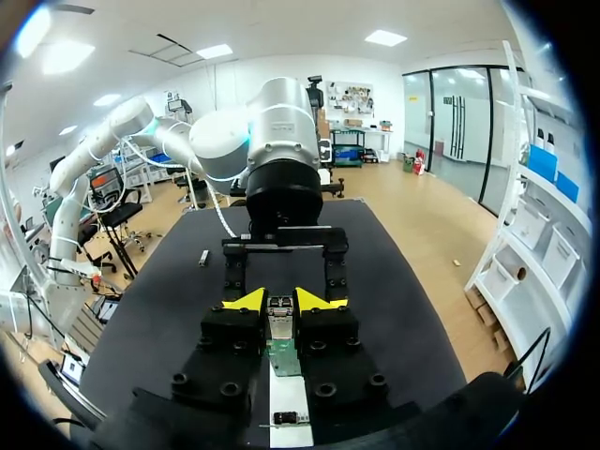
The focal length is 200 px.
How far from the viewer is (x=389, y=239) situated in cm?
46.9

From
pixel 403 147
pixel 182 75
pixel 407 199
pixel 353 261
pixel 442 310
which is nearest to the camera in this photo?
pixel 353 261

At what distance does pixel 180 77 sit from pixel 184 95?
45.7 centimetres

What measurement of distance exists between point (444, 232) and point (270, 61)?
13.029 feet

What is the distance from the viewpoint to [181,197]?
9.842 feet

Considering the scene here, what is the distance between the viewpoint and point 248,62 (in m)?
2.90

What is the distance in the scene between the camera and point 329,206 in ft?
2.14

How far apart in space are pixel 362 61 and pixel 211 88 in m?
3.14

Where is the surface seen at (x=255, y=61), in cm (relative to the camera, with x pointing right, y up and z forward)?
(-62.7, 304.7, 289.9)

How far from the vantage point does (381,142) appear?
3.77 meters

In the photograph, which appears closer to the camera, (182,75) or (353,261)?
(353,261)

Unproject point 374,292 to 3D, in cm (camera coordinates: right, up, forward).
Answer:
(16.6, -14.1, 33.6)

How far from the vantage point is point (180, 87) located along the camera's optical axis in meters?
3.00

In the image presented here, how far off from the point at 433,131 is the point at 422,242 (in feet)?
9.66

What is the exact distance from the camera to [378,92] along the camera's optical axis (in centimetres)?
325.0

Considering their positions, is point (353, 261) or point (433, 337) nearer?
point (433, 337)

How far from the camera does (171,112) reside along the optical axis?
311.4 centimetres

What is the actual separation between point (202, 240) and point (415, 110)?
466.8 cm

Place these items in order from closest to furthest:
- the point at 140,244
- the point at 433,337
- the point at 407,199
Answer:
the point at 433,337 → the point at 140,244 → the point at 407,199

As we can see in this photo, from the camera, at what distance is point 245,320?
76 millimetres

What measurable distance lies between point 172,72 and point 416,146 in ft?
18.16

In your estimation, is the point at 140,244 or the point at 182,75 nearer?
the point at 140,244

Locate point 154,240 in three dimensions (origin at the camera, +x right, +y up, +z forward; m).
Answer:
(-1.559, -0.253, 1.924)
